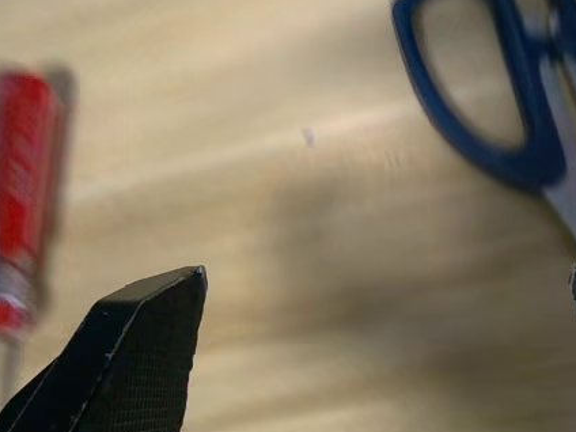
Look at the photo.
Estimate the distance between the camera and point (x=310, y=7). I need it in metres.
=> ~0.195 meters.
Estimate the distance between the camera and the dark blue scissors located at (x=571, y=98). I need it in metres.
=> ~0.155 meters.
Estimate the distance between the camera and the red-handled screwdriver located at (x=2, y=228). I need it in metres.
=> ~0.192 meters.
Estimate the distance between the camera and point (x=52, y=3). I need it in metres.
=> ~0.232 meters.
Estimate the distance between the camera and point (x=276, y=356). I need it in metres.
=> ~0.156 meters.
